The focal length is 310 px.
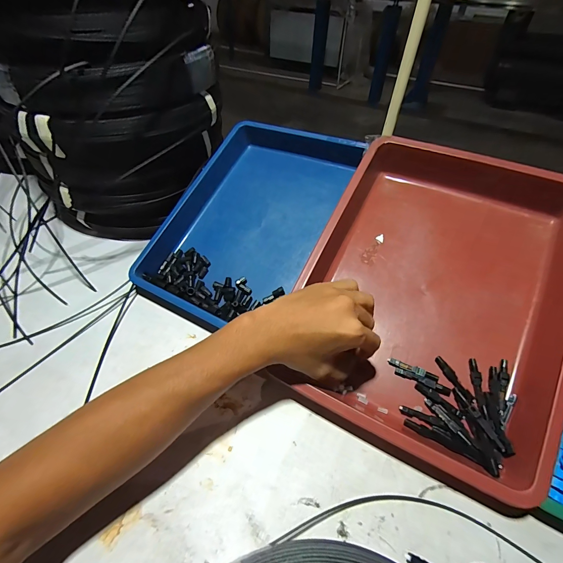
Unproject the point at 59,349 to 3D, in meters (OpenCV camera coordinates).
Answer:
(-0.264, 0.081, 0.366)

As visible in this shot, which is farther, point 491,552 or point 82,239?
point 82,239

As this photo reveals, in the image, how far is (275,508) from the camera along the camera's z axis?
267 mm

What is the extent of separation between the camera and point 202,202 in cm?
48.1

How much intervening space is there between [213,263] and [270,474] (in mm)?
270

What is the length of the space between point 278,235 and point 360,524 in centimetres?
33.4

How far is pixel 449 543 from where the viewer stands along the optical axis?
254 mm

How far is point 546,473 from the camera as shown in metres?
0.25

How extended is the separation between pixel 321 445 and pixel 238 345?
139 mm

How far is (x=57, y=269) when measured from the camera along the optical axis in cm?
46.3

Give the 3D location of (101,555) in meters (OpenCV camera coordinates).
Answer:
(-0.139, 0.212, 0.239)

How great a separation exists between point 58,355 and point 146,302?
11.3cm

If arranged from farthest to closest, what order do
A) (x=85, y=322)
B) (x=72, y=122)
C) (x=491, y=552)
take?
1. (x=85, y=322)
2. (x=72, y=122)
3. (x=491, y=552)

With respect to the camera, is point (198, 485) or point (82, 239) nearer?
point (198, 485)

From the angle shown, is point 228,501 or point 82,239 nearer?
point 228,501

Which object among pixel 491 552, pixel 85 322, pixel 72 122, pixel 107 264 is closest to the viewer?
pixel 491 552

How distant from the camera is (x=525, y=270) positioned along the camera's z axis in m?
0.36

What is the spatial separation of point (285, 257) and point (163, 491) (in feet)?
0.94

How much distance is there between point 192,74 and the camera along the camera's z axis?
407mm

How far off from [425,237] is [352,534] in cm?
33.0

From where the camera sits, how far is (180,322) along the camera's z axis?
0.40 m

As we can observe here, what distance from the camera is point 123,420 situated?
0.23 m

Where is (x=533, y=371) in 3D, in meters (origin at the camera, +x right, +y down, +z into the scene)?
(0.249, 0.089, 0.304)
